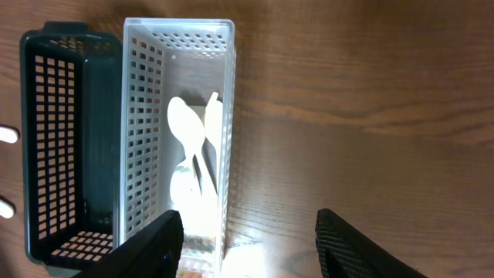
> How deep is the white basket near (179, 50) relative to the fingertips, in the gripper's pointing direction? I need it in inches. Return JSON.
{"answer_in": 11.9}
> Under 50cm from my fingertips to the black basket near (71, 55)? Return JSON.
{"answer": true}
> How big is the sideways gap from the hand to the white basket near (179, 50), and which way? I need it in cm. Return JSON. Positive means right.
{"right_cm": -9.5}
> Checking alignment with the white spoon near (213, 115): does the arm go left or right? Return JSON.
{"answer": "left"}
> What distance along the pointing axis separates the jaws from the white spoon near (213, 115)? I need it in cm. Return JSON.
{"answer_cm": 26.6}
